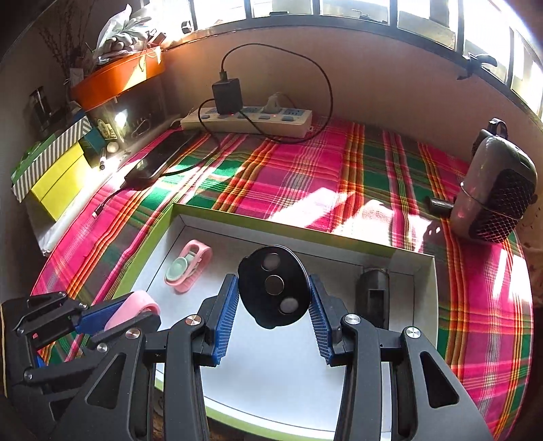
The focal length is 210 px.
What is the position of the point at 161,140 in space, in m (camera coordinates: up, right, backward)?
(0.186, -0.232, -0.373)

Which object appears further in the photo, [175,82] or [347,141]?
[175,82]

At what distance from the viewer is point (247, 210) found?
0.218m

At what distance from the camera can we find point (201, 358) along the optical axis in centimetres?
6.3

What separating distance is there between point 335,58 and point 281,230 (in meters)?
0.344

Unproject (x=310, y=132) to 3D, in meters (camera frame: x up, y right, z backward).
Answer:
(0.160, 0.068, -0.321)

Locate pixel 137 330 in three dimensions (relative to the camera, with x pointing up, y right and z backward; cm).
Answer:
(-4.2, -5.4, -6.5)

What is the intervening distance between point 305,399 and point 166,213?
19.3 cm

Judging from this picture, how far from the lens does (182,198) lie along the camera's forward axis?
24.0cm

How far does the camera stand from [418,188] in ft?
0.750

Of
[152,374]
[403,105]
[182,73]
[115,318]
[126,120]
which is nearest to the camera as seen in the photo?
[152,374]

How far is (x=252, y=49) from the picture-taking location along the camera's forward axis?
30.4 cm

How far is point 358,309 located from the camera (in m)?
0.133

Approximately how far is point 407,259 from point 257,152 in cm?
23.7

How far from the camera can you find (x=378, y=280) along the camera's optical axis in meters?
0.136

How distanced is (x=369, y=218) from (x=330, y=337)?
0.162m

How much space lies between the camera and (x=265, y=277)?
0.109 metres

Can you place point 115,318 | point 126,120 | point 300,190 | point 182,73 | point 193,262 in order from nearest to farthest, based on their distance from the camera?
1. point 115,318
2. point 193,262
3. point 300,190
4. point 126,120
5. point 182,73

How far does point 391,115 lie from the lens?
1.016 feet

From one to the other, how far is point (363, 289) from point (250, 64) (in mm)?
443

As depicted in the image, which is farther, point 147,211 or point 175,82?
point 175,82

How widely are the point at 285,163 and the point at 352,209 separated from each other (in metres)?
0.111

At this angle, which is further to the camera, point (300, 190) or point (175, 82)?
point (175, 82)
